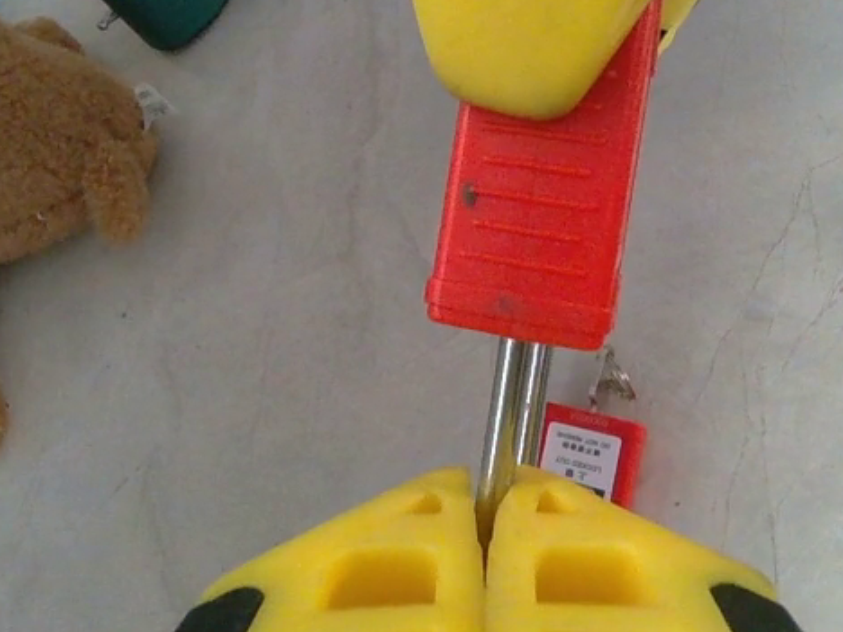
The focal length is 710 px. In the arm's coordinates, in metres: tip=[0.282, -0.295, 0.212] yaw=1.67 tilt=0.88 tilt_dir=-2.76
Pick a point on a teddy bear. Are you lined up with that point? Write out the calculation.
Teddy bear: at (33, 144)
Where the gripper would land, going straight down: (650, 521)
Offset right in the image ≈ -0.250 m
Offset up in the image ≈ 0.162 m
Image right, in the arm's axes = (cos(yaw), sin(yaw)) = (cos(1.67), sin(1.67)) = (-0.099, 0.995)
Image up, in the arm's axes = (-sin(yaw), cos(yaw)) = (-0.995, -0.099)
Move = offset right × image right + offset up × image up = -0.250 × (-0.099, 0.995) + 0.162 × (-0.995, -0.099) = (-0.136, -0.265) m
Goal = tip + move = (0.282, -0.295) + (-0.136, -0.265) = (0.146, -0.560) m
Distance to move = √((-0.136)² + (-0.265)²) = 0.298 m
Lined up (within 0.02 m)? 0.298 ≥ 0.02, so no
